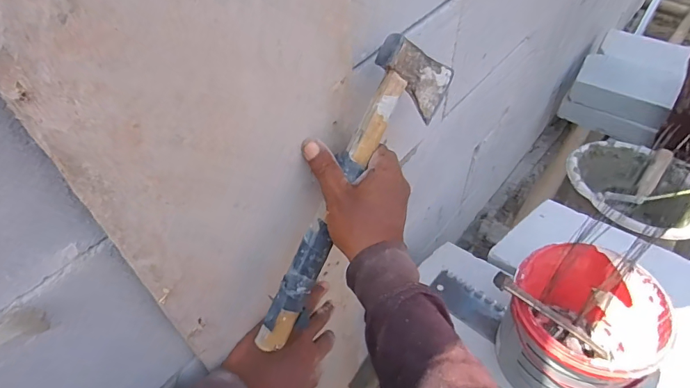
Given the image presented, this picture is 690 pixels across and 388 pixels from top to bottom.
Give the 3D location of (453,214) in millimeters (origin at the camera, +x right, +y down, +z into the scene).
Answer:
(263, 50, 1003)

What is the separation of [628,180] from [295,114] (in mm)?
992

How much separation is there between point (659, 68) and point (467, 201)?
0.731 meters

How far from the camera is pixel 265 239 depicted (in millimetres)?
403

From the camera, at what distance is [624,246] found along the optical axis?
1.829 ft

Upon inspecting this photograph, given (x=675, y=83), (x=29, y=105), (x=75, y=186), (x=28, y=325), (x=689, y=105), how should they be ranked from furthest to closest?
(x=675, y=83)
(x=689, y=105)
(x=28, y=325)
(x=75, y=186)
(x=29, y=105)

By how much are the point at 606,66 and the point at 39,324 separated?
1.466 metres

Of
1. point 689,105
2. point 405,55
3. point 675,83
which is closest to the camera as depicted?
point 405,55

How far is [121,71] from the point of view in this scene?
0.215m

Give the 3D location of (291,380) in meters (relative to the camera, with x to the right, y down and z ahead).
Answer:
(-0.057, 0.199, 0.441)

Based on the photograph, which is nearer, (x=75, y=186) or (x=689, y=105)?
(x=75, y=186)

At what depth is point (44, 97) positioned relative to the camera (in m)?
0.192

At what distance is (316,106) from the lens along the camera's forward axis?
366 mm

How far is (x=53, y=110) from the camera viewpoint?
198 millimetres

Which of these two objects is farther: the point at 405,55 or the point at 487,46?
the point at 487,46

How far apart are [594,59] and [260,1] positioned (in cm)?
135.9

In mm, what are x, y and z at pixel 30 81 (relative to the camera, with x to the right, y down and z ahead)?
(-141, -51, 185)

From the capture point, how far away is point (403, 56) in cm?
37.2

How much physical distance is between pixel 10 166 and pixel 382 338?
9.99 inches

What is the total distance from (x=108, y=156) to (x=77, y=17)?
0.240 feet

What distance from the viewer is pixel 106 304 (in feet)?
0.975

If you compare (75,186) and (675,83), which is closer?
(75,186)

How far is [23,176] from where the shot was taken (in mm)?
218
